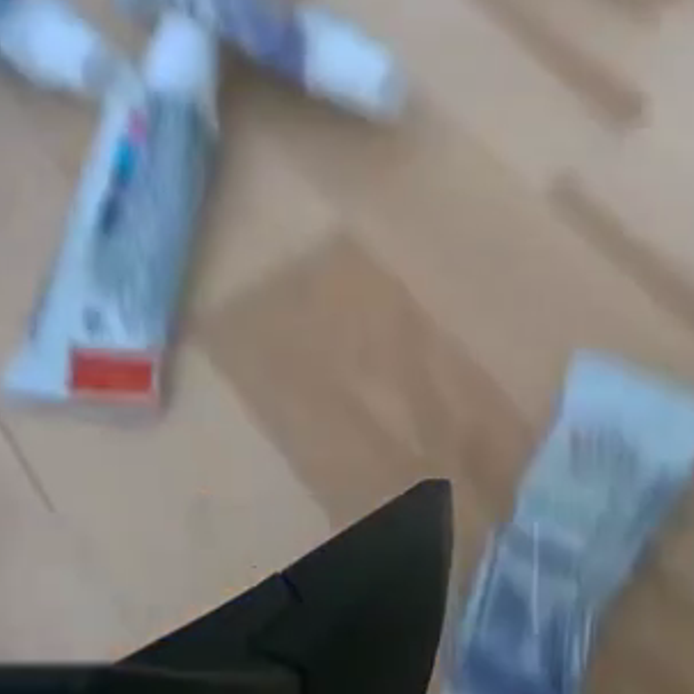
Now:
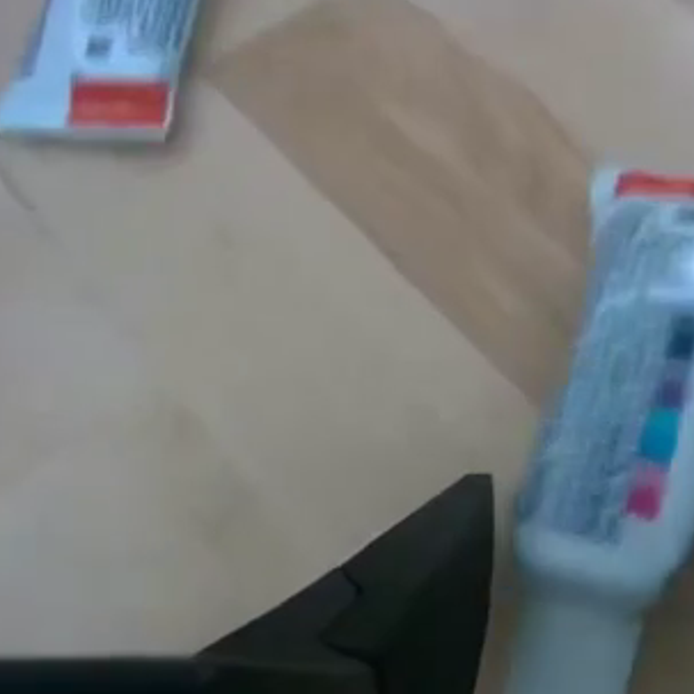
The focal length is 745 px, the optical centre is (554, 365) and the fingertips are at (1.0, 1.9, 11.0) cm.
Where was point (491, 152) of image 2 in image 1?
[437, 422]
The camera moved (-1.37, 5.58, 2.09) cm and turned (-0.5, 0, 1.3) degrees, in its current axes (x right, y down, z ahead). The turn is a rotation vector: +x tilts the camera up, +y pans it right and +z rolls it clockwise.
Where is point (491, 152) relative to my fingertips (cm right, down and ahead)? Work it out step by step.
In image 1: (437, 422)
Lens distortion: small
With the camera's turn undone = (437, 422) rotated by (0.5, 0, -1.3) degrees = (438, 418)
Shift in y = 418 - 152 = 266 px
Pixels from centre = 418 - 365 = 53 px
Depth = (focal length * move down - pixels from centre * move ahead) / shift = (745 * 5.58 - 53 * 2.09) / 266 = (4157.1 - 110.77) / 266 = 4046.33 / 266 = 15.2 cm
Right of the camera = (x - centre x) * depth / focal length = (491 - 554) * 15.2 / 745 = -1.3 cm
Down from the camera = (y - centre y) * depth / focal length = (152 - 365) * 15.2 / 745 = -4.3 cm
From the fingertips = (right, down, depth) - fingertips = (-1.3, -4.3, 15.2) - (1.0, 1.9, 11.0) = (-2.3, -6.2, 4.2) cm
Between the fingers? no
